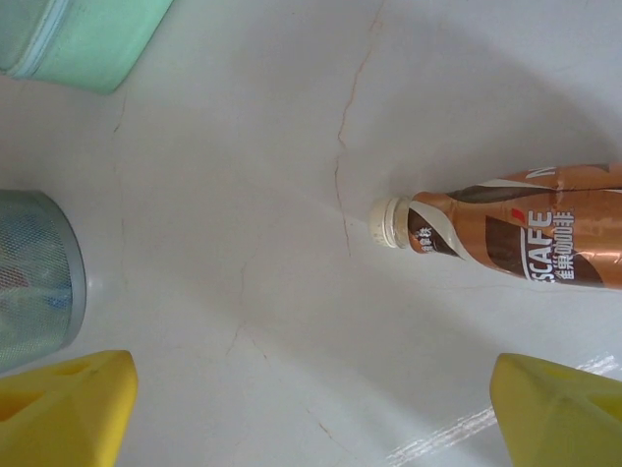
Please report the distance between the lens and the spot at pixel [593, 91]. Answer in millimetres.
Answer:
205 mm.
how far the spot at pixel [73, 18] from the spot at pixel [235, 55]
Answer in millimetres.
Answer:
128 mm.
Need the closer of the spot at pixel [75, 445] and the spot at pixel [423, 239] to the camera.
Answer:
The spot at pixel [75, 445].
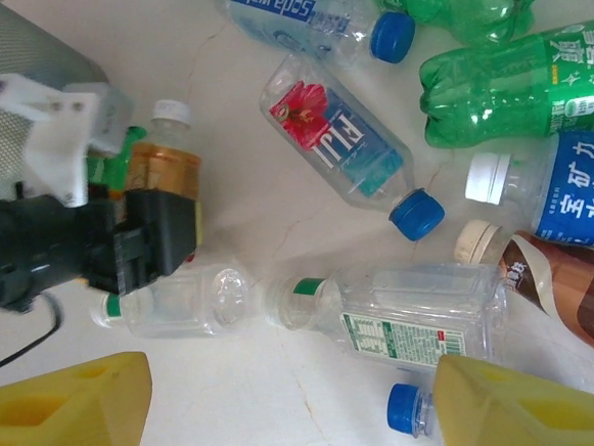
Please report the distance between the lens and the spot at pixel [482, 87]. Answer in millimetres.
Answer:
238 mm.
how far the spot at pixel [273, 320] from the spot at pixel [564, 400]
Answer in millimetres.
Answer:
275 mm.
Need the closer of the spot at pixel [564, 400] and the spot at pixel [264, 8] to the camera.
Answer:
The spot at pixel [564, 400].
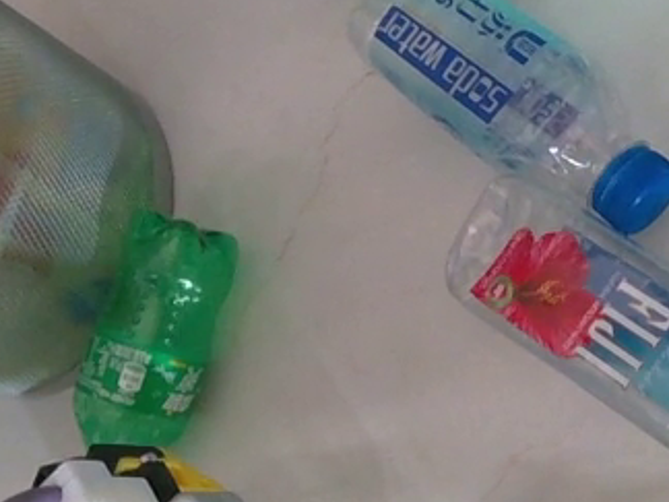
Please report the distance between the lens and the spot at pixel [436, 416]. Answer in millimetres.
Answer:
364 mm.
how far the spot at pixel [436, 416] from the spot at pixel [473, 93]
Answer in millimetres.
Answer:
142 mm.
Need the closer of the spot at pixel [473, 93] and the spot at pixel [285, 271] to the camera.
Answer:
The spot at pixel [473, 93].
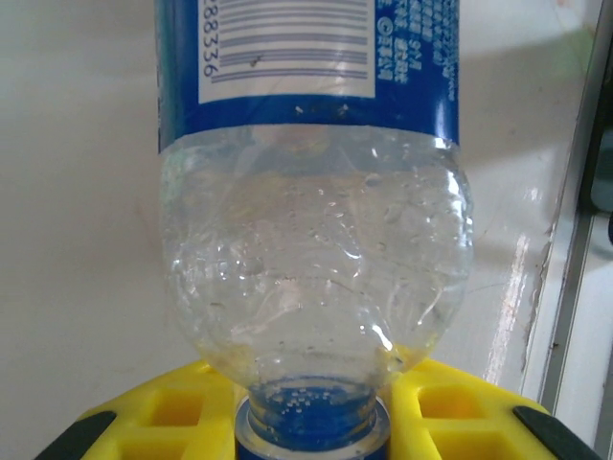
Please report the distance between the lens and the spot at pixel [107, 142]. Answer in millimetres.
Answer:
277 mm.
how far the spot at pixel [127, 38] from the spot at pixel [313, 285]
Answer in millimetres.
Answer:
305 mm.
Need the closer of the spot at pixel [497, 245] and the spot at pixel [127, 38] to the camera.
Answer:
The spot at pixel [497, 245].
